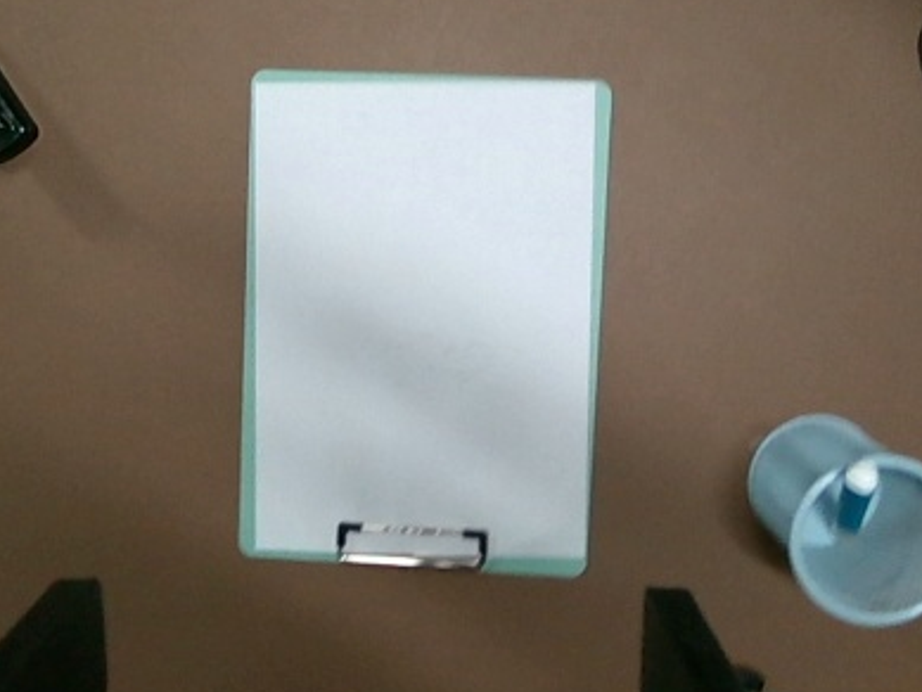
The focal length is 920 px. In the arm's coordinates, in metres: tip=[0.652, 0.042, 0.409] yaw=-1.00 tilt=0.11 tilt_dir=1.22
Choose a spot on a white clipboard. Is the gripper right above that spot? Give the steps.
White clipboard: at (427, 209)
Spot straight below the gripper: (460, 349)
Offset right in the picture ≈ -0.020 m
Offset up in the picture ≈ 0.088 m
Picture right, in the arm's axes = (cos(yaw), sin(yaw)) = (cos(-1.00), sin(-1.00)) = (0.540, -0.841)
Picture up, in the arm's axes = (-sin(yaw), cos(yaw)) = (0.841, 0.540)
Move = offset right × picture right + offset up × picture up = -0.020 × (0.540, -0.841) + 0.088 × (0.841, 0.540) = (0.063, 0.064) m
Target = tip + move = (0.652, 0.042) + (0.063, 0.064) = (0.715, 0.106) m
Length of the move = √(0.063² + 0.064²) = 0.090 m
Lined up (within 0.02 m)? 0.090 ≥ 0.02, so no
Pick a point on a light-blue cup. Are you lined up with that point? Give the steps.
Light-blue cup: at (880, 572)
Spot straight below the gripper: (460, 349)
Offset right in the picture ≈ 0.235 m
Offset up in the picture ≈ -0.120 m
Picture right, in the arm's axes = (cos(yaw), sin(yaw)) = (cos(-1.00), sin(-1.00)) = (0.540, -0.841)
Picture up, in the arm's axes = (-sin(yaw), cos(yaw)) = (0.841, 0.540)
Move = offset right × picture right + offset up × picture up = 0.235 × (0.540, -0.841) + (-0.120) × (0.841, 0.540) = (0.026, -0.262) m
Target = tip + move = (0.652, 0.042) + (0.026, -0.262) = (0.678, -0.220) m
Length of the move = √(0.026² + (-0.262)²) = 0.263 m
Lined up (within 0.02 m)? 0.263 ≥ 0.02, so no
